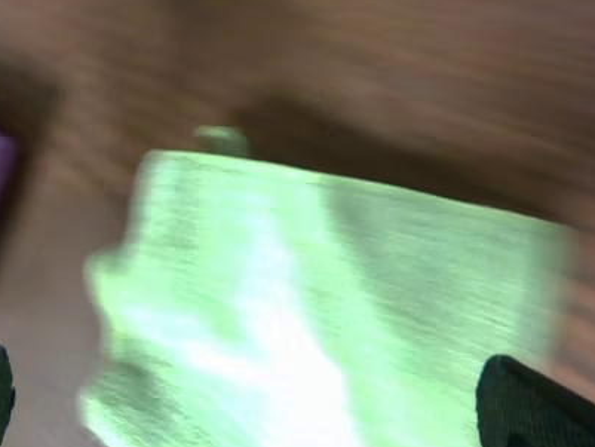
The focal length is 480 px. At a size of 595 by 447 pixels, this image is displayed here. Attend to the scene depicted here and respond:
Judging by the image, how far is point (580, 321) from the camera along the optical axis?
7.03 inches

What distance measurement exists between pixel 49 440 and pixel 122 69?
20.4 cm

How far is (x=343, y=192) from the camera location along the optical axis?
0.559ft

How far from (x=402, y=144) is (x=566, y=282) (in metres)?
0.076

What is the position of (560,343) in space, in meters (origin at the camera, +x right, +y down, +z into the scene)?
(0.091, 0.042, 0.180)

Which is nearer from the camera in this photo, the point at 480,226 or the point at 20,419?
the point at 480,226

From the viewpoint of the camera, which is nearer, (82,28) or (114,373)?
(114,373)

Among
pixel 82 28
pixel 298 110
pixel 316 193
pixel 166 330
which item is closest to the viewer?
pixel 316 193

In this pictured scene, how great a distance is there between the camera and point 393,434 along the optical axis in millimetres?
166

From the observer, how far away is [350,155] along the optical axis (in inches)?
8.08

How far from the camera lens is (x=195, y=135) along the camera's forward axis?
0.229m

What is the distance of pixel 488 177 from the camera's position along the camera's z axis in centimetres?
18.9

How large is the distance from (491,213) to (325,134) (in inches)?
2.87

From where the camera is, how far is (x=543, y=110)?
18.4cm

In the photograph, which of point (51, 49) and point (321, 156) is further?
point (51, 49)

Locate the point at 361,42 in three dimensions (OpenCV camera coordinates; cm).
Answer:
(2.7, -7.7, 20.6)

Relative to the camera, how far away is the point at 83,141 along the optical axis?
0.251m

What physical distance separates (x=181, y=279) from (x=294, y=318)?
0.047 m

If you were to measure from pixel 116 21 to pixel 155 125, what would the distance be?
6.6 centimetres

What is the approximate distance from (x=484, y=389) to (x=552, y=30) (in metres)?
0.145

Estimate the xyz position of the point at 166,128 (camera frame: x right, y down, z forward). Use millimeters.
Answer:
(-65, -48, 234)

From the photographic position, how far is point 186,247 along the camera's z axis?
18.1 cm

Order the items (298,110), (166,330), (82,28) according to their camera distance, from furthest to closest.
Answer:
1. (82,28)
2. (298,110)
3. (166,330)
